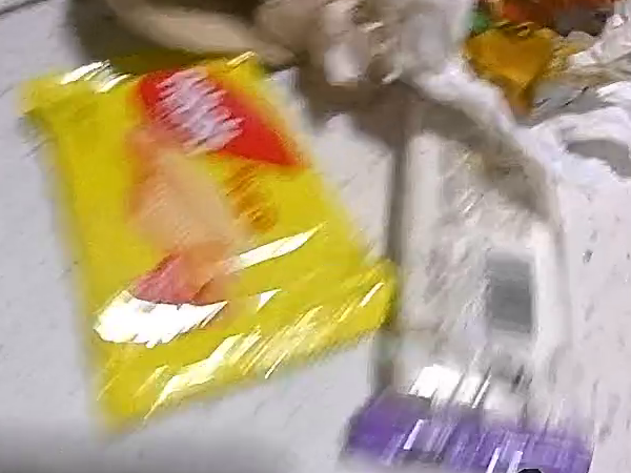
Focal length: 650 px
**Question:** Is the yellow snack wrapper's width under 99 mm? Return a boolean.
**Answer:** True

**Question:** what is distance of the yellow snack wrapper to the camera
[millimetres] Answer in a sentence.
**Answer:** Relative to the camera, the yellow snack wrapper sits at a depth of 157 mm.

